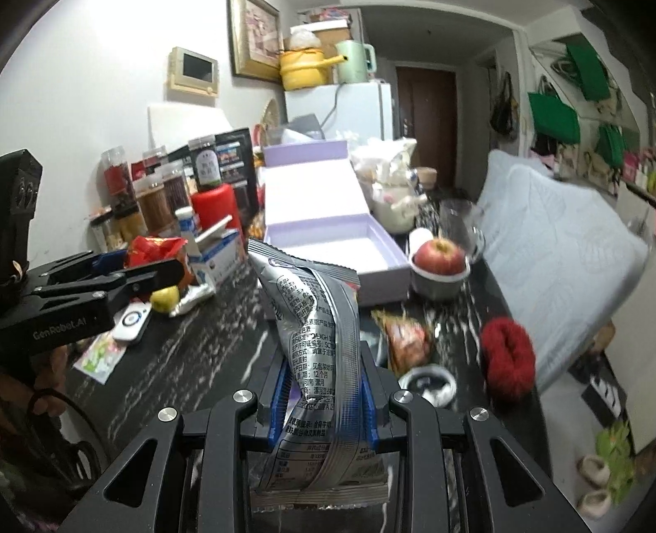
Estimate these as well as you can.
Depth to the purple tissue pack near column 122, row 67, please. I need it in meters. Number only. no purple tissue pack visible
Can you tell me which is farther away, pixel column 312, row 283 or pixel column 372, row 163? pixel column 372, row 163
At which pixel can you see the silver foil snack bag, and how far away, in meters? column 316, row 328, 0.093 metres
